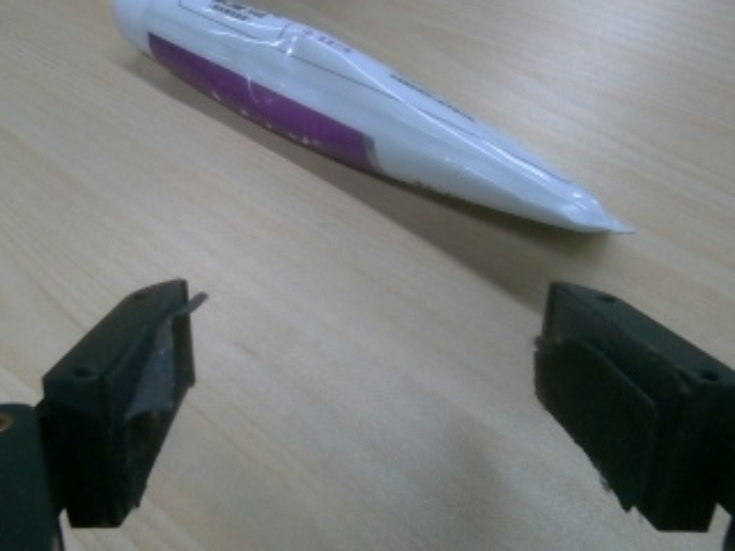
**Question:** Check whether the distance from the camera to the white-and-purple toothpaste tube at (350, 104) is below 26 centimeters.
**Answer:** Yep.

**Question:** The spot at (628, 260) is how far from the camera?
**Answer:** 16.5 centimeters.

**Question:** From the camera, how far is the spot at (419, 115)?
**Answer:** 15.0 centimeters.

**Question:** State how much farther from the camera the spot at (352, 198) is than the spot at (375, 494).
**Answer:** 4.7 centimeters.

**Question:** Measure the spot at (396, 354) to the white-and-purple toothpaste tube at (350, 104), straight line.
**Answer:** 7.9 centimeters.

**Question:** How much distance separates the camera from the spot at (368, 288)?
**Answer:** 15.4 centimeters.

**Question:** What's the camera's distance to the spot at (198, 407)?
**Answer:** 13.2 centimeters.

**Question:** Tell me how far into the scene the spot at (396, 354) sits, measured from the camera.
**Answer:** 14.3 centimeters.

